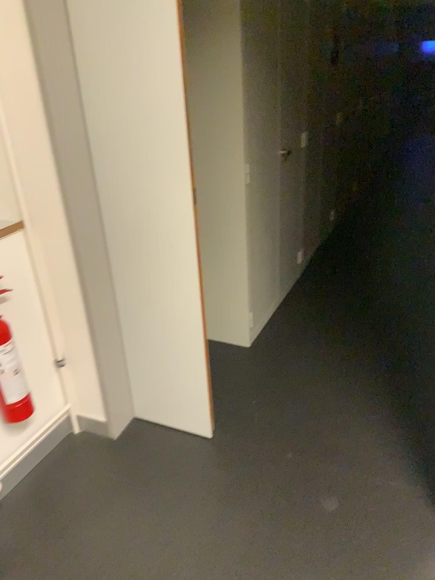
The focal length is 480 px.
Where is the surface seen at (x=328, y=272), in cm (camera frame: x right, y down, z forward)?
(82, -9, 352)

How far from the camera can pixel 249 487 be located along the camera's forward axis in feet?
5.91

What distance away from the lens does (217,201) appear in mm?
2379

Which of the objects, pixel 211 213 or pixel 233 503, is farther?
pixel 211 213

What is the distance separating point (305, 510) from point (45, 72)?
169 centimetres

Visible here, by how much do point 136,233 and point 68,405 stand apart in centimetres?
86

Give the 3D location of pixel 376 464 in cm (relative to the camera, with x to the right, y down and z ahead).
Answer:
(62, 70, 186)

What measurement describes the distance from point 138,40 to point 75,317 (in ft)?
3.32

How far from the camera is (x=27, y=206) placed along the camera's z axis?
174 centimetres

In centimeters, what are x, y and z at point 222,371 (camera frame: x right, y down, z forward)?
(3, 45, 247)

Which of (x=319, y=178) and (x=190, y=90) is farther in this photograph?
(x=319, y=178)

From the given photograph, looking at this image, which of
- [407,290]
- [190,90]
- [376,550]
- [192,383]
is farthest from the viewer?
[407,290]

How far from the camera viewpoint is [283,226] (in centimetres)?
299

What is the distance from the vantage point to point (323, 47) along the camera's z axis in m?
3.38

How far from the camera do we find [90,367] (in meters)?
1.97

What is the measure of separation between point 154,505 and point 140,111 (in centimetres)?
137

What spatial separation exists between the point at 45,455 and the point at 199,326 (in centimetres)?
86

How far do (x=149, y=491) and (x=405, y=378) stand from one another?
1320mm

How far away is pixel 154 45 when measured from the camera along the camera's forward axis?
1434 mm

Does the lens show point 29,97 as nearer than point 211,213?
Yes

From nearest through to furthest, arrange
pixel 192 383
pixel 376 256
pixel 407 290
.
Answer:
pixel 192 383, pixel 407 290, pixel 376 256

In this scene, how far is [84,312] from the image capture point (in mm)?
1844

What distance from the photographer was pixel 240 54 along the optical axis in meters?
2.07
